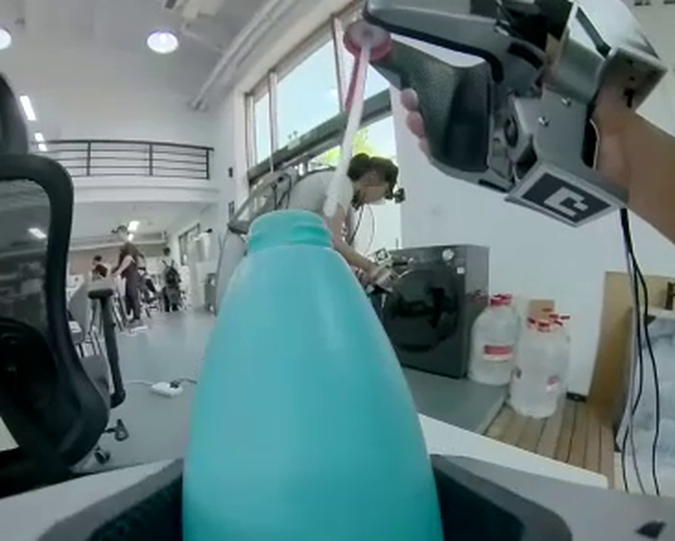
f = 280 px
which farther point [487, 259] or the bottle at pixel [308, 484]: point [487, 259]
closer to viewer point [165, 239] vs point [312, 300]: point [312, 300]
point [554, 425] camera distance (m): 1.1
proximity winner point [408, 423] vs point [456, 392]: point [408, 423]
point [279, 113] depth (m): 4.5
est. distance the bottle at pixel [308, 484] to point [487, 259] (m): 2.1
